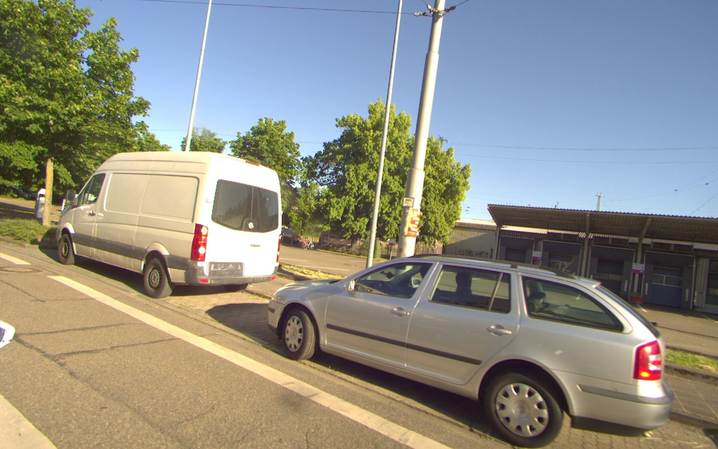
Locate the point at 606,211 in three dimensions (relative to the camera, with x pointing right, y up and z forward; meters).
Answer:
(14.91, 1.36, 22.40)

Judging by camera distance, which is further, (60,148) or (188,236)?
(60,148)

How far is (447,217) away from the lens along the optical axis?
1354 inches

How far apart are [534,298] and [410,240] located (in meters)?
3.94

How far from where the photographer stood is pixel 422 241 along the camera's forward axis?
36014mm

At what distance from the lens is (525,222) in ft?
92.4

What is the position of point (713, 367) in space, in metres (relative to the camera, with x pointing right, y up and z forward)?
(5.87, -2.12, 6.14)

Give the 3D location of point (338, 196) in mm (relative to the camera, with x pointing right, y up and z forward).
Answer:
(-1918, 3169, 31900)

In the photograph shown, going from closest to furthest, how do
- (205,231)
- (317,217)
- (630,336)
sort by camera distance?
(630,336) → (205,231) → (317,217)

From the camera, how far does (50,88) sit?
33.5ft

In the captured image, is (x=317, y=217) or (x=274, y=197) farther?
(x=317, y=217)

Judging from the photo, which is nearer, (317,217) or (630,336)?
(630,336)

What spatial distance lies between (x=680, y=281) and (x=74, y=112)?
31.8 m

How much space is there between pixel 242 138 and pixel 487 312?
36.6 metres

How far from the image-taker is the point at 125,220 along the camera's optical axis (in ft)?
23.4

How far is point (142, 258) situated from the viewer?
672cm

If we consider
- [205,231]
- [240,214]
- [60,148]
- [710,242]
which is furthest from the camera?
[710,242]

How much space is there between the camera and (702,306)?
22.7 meters

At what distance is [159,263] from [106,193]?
8.31ft

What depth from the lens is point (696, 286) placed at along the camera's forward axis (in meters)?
22.7

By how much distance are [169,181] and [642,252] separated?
1115 inches

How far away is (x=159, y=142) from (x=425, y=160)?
43.1m

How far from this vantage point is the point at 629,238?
79.6ft
